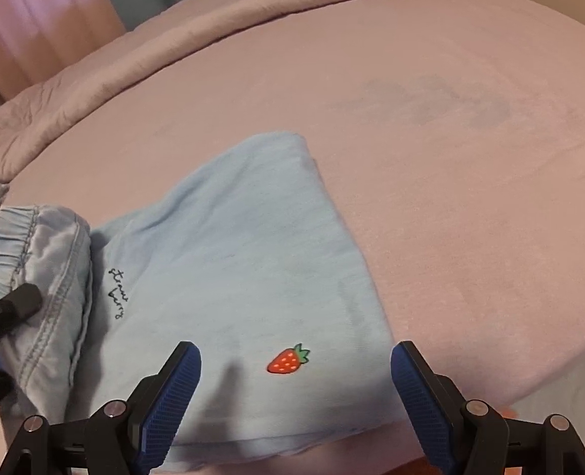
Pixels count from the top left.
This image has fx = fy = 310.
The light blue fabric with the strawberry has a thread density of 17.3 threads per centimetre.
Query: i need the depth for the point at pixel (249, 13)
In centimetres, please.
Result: about 54.0cm
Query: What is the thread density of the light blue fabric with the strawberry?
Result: 17.3 threads per centimetre
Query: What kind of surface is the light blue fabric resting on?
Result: A pink fabric surface, like a bedspread
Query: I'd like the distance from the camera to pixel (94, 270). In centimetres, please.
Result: about 20.7cm
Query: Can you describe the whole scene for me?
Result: A pale blue piece of fabric with a small red strawberry on it lies on a pink, bed-like surface. Black gripper parts with visible screws reach in along the bottom and left edges, and a bunched part of the fabric is raised at the left. A rolled or folded pink edge runs across the upper left.
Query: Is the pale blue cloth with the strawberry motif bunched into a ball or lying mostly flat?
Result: It is lying mostly flat, with a few soft creases.
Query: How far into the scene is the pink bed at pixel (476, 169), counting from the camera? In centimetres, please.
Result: about 17.5cm
